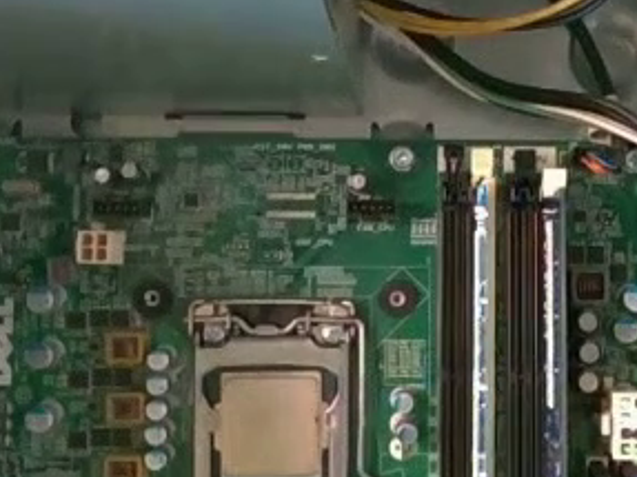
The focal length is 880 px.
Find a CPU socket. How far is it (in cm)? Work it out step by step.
Location: (280, 367)
Edges: (196, 420), (349, 420)
Size in the image = 349 - 196 = 153 px
True size ≈ 4.6 cm
Depth = focal length * true size / size in the image = 880 * 4.6 / 153 = 26.5 cm
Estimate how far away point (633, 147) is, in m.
0.276
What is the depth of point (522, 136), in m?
0.285
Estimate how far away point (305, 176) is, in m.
0.274
